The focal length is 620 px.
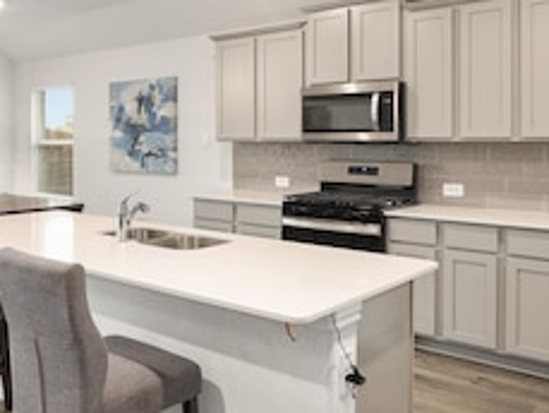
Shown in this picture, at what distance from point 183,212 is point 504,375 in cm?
332

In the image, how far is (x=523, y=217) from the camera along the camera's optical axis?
4.28 metres

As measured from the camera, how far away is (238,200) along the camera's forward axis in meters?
5.20

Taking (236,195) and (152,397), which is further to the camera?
(236,195)

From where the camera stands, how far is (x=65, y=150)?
24.5ft

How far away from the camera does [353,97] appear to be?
15.7 feet

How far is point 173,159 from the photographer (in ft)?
20.8

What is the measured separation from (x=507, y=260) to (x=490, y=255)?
0.31ft

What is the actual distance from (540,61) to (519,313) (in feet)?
5.00

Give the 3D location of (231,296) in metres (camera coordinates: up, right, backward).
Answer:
(-0.27, -0.15, -1.94)

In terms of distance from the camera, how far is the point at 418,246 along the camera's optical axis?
436cm

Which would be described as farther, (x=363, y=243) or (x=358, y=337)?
(x=363, y=243)

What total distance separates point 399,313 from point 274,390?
0.65m

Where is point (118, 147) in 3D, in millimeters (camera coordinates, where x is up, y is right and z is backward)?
(666, -1774, -6772)

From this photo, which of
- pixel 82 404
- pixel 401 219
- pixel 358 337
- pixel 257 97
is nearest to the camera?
pixel 82 404

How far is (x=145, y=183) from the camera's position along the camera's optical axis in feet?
21.7

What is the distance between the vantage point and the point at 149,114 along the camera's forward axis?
6483 millimetres

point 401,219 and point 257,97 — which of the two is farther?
point 257,97

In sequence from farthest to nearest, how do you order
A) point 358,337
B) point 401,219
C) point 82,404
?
point 401,219
point 358,337
point 82,404

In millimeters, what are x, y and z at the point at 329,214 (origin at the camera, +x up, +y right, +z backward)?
(-39, 334, -4557)

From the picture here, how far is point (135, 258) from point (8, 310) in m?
0.65

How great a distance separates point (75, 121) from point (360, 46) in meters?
3.91

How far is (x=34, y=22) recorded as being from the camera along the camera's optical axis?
6530 mm
